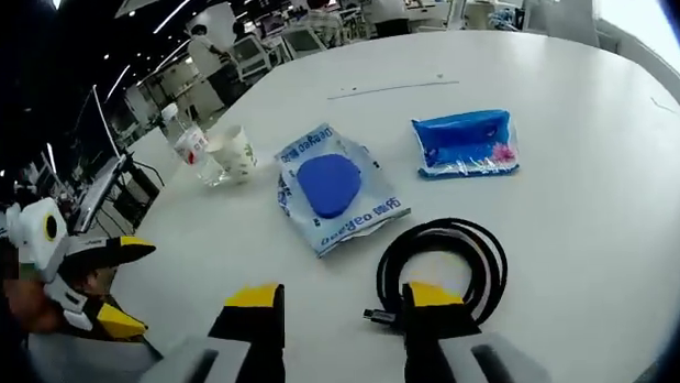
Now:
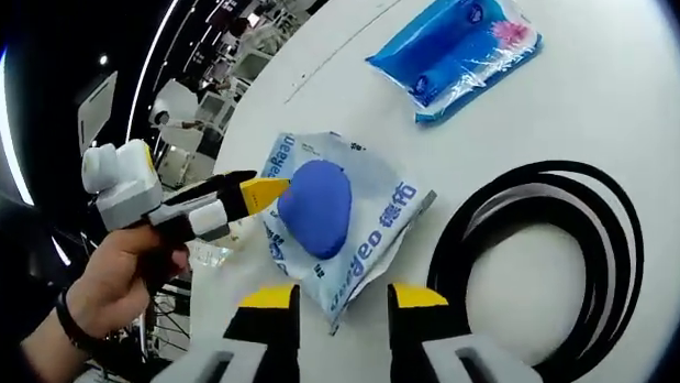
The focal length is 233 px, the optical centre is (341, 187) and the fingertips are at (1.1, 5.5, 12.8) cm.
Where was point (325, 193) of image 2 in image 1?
[340, 179]
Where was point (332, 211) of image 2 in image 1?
[339, 192]
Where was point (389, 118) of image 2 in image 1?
[403, 159]
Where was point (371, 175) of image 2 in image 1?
[378, 185]
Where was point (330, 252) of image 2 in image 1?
[328, 215]
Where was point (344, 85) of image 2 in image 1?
[383, 119]
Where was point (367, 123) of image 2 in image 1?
[388, 153]
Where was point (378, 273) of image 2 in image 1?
[362, 234]
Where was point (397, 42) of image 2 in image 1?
[435, 121]
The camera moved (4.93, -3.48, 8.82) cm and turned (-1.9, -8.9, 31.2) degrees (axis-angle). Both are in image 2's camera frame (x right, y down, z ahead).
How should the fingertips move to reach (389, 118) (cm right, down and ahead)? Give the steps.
Same point in image 1: (403, 159)
Lens distortion: small
Corrected for the turn = (403, 159) rotated by (1.9, 8.9, -31.2) degrees = (415, 110)
Parallax in x = 415 - 389 = 26 px
Pixels from centre = 415 - 341 = 74 px
Depth = (focal length * move right - pixels from centre * move ahead) / parallax = (233 * 4.93 - 74 * 8.82) / 26 = (1148.69 - 652.68) / 26 = 496.01 / 26 = 19.1 cm
Right of the camera: about 4.2 cm
Down from the camera: about -5.9 cm
From the fingertips = (right, down, depth) - fingertips = (4.2, -5.9, 19.1) - (1.1, 5.5, 12.8) = (3.1, -11.4, 6.3) cm
Between the fingers? no
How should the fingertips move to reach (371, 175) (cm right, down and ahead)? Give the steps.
Same point in image 1: (378, 185)
Lens distortion: small
Corrected for the turn = (378, 185) rotated by (1.9, 8.9, -31.2) degrees = (406, 148)
Parallax in x = 406 - 371 = 35 px
Pixels from centre = 406 - 341 = 65 px
Depth = (focal length * move right - pixels from centre * move ahead) / parallax = (233 * 4.93 - 65 * 8.82) / 35 = (1148.69 - 573.3) / 35 = 575.39 / 35 = 16.4 cm
Right of the camera = (x - centre x) * depth / focal length = (371 - 341) * 16.4 / 233 = 2.1 cm
Down from the camera = (y - centre y) * depth / focal length = (175 - 187) * 16.4 / 233 = -0.8 cm
From the fingertips = (right, down, depth) - fingertips = (2.1, -0.8, 16.4) - (1.1, 5.5, 12.8) = (1.0, -6.3, 3.6) cm
Between the fingers? no
